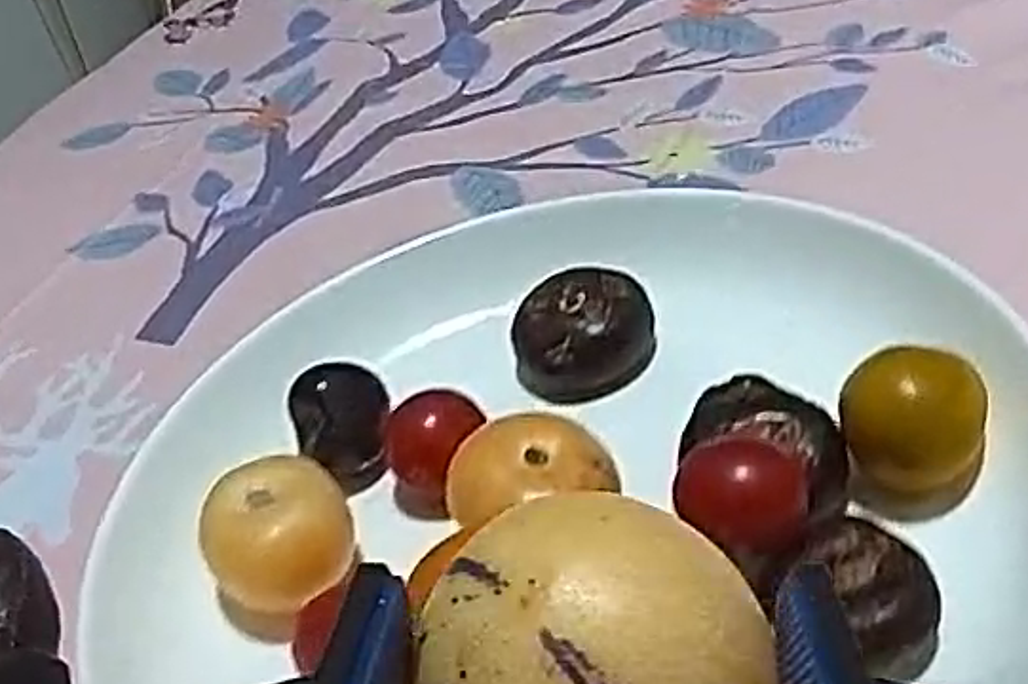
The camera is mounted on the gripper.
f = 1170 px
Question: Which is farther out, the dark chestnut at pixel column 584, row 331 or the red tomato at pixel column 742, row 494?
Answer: the dark chestnut

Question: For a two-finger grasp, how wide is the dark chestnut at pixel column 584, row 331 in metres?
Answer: roughly 0.043m

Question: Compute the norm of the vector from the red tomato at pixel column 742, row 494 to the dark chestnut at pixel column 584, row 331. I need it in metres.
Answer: roughly 0.098m

